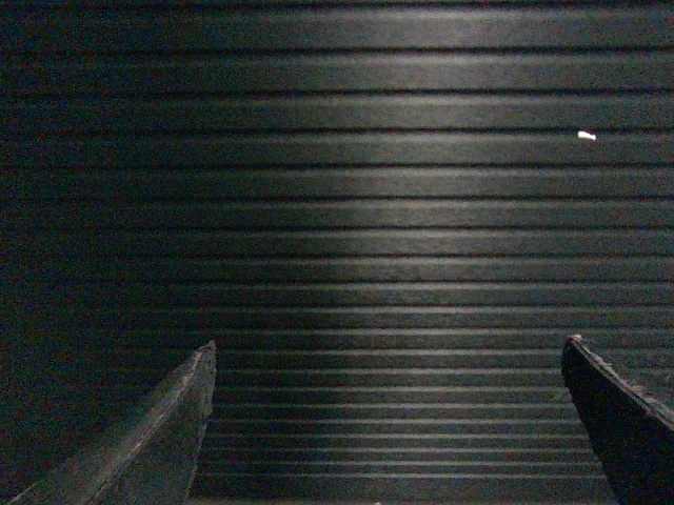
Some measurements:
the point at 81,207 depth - 284 mm.
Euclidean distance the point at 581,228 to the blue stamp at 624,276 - Blue stamp not visible.
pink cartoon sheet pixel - Pink cartoon sheet not visible.
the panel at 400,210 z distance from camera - 286 mm.
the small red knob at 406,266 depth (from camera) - No small red knob visible.
